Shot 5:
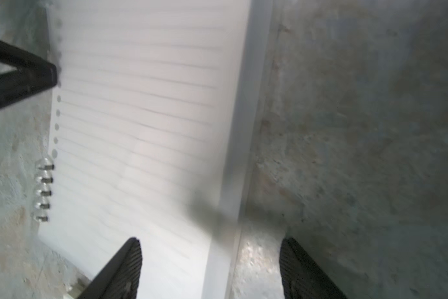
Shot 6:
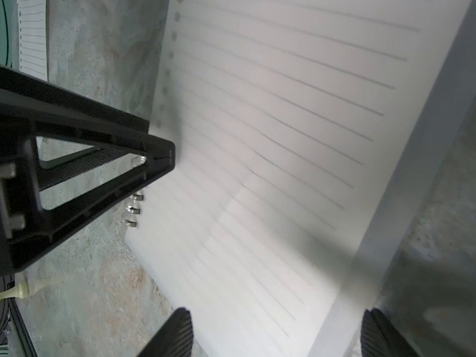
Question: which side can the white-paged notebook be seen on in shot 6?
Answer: right

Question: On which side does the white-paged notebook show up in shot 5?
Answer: left

